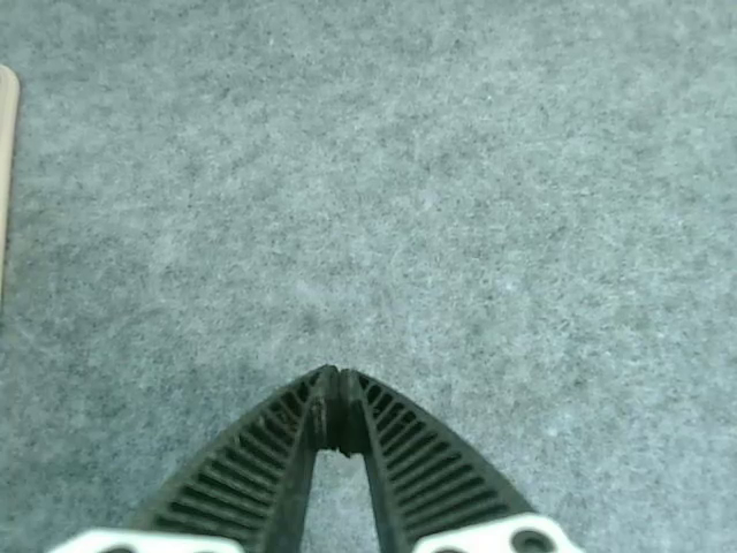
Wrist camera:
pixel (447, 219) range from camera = 19.3 centimeters
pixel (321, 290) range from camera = 18.4 centimeters
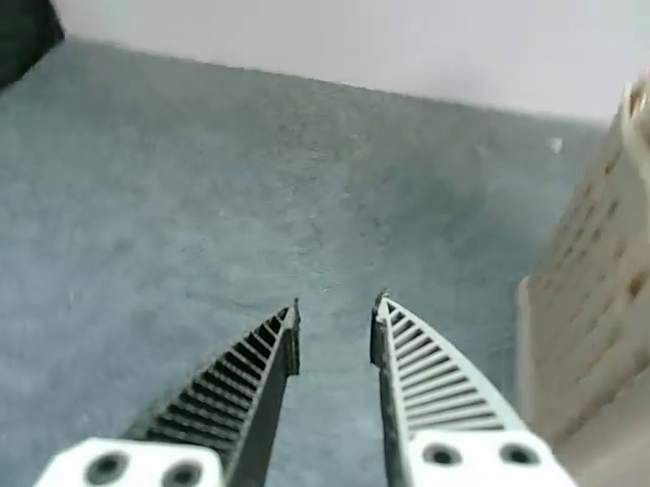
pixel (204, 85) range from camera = 44.3 centimeters
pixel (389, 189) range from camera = 35.4 centimeters
